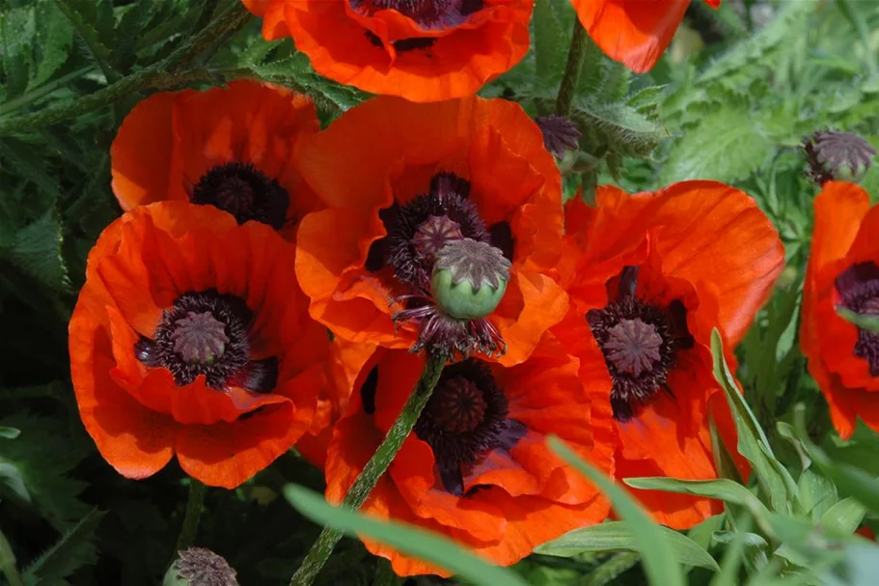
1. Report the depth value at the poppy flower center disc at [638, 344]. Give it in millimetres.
Approx. 608 mm.
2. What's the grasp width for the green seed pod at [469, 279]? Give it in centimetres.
Approx. 2.3 cm.
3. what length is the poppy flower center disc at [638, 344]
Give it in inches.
Approx. 2.2 in.
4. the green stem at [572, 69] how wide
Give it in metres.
Approx. 0.006 m.
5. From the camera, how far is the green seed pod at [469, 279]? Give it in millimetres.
Approx. 486 mm.
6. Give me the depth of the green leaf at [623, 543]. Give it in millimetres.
Approx. 531 mm.
